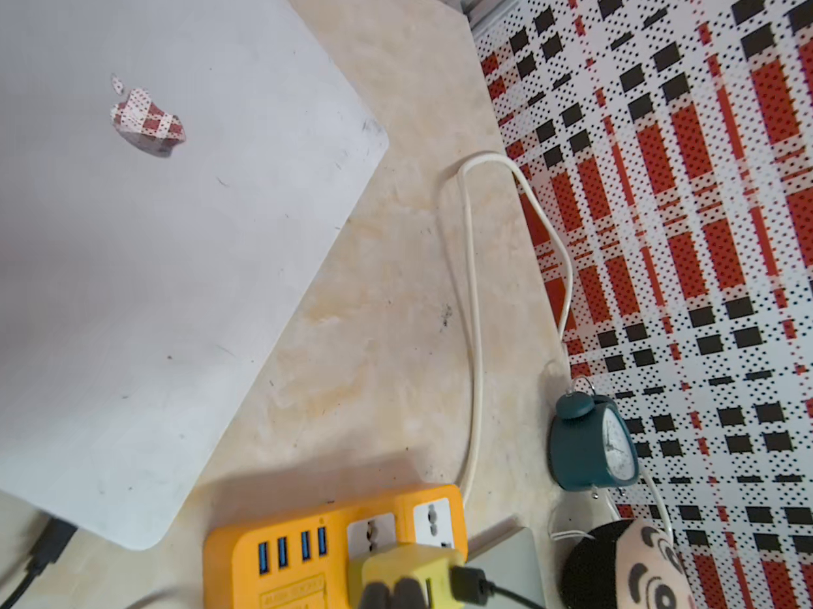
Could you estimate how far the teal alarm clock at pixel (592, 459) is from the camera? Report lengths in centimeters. 41.2 cm.
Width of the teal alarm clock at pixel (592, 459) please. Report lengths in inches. 3.3 in.
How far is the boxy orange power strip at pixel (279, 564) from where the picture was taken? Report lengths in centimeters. 19.9 cm.
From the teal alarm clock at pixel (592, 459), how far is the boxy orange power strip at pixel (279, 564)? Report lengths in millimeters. 321 mm.
